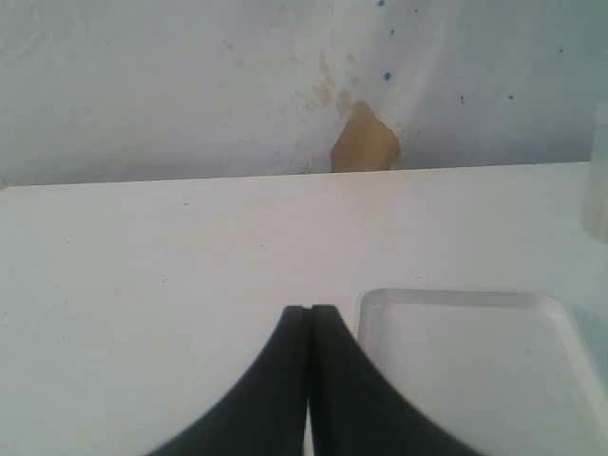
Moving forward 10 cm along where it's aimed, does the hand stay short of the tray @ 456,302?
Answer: yes
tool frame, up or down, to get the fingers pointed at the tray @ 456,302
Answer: down
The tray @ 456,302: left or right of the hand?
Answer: right
